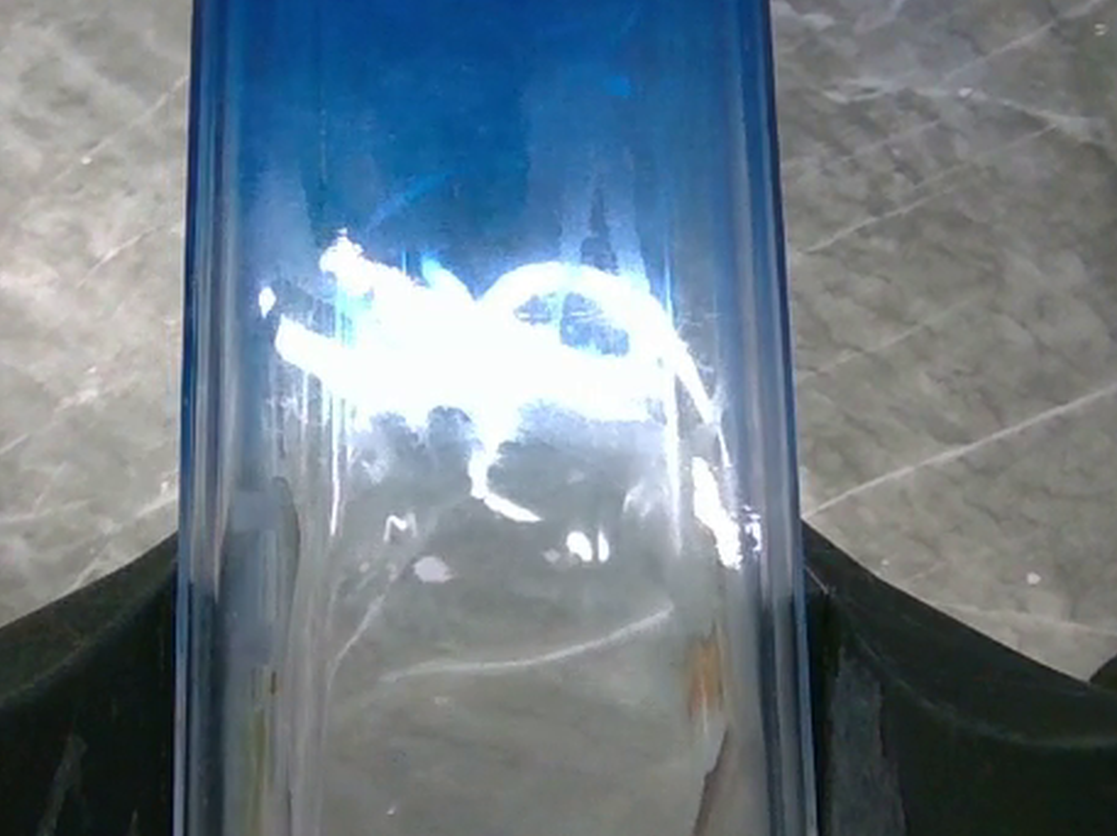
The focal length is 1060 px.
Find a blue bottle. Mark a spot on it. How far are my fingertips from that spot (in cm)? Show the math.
Where the fingertips would meet: pixel (520, 517), depth ≈ 14.9 cm
Blue bottle: pixel (494, 729), depth ≈ 11.4 cm
Forward = object depth - fingertip depth = 11.4 - 14.9 = -3.5 cm
Right of the fingertips ≈ -0.1 cm
Down from the fingertips ≈ 1.9 cm
Total distance = sqrt(forward^2 + right^2 + down^2) = sqrt((-3.5)^2 + (-0.1)^2 + 1.9^2) = 4.0 cm
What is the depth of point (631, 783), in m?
0.11
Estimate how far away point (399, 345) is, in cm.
11.5
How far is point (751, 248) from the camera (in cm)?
12.3
